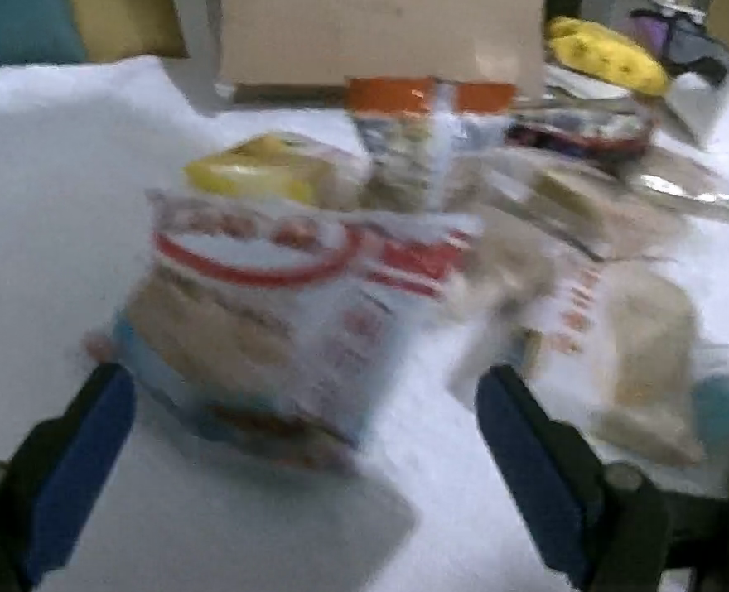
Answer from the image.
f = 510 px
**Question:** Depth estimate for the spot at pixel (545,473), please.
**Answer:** ~84 mm

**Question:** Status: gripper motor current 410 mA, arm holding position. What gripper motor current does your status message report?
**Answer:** 410 mA

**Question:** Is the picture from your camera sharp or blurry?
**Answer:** Blurry and lacking fine detail

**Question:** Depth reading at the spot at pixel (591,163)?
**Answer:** ~272 mm

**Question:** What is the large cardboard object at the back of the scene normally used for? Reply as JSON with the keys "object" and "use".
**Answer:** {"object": "cardboard box", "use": "storing or shipping items"}

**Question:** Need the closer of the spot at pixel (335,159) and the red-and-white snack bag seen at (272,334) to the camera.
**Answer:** the red-and-white snack bag seen at (272,334)

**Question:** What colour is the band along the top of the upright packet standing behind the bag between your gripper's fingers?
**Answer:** The band along the top of that packet is orange.

